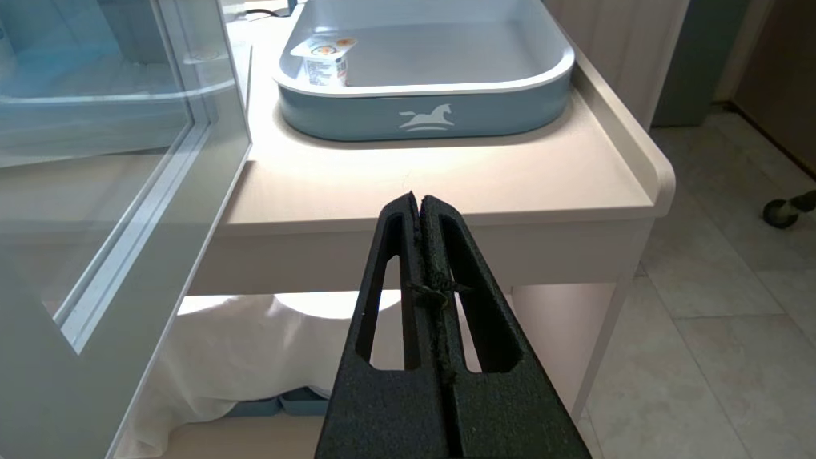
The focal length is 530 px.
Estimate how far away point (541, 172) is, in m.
0.506
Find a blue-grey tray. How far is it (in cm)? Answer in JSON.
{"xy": [422, 102], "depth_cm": 53.4}
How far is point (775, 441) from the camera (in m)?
1.219
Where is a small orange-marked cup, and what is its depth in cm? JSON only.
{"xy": [325, 63], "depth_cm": 58.7}
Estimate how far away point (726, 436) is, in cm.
122.8
